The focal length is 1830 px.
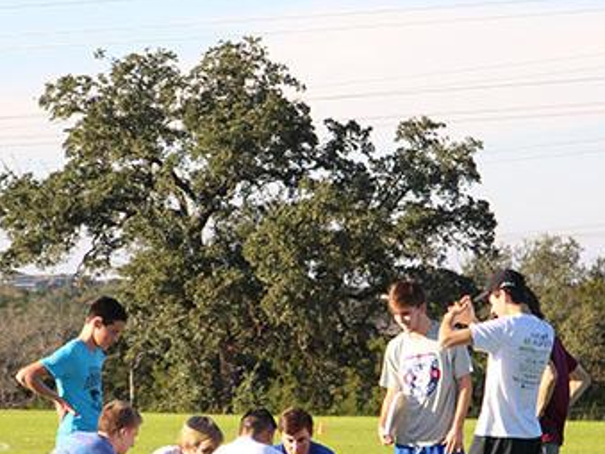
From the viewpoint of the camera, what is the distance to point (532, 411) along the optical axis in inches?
447

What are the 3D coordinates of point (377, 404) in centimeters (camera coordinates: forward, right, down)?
(5980, 246, 583)

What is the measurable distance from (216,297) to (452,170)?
9.82 m

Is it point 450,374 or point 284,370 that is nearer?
point 450,374

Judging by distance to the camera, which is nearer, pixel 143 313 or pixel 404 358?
pixel 404 358

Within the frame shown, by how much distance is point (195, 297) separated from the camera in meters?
61.3

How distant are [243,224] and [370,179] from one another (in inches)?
190

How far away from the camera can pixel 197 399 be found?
206 ft

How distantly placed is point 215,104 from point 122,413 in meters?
53.9

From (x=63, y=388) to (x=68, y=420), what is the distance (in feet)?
0.83

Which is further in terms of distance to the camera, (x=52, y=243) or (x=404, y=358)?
(x=52, y=243)

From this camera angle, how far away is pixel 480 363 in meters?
60.3

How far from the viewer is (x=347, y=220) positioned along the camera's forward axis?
61.2 meters

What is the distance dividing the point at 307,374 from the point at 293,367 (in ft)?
2.05

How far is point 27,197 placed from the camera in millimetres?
65443

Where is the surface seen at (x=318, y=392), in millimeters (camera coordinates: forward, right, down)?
(62789, 554, 5689)

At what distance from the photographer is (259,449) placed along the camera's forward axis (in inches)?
459

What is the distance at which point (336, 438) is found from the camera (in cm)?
3540

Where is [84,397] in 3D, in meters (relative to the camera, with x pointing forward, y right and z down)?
(12.56, -1.50, 1.17)

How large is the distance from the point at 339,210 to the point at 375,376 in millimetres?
6565

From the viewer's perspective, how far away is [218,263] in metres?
63.1
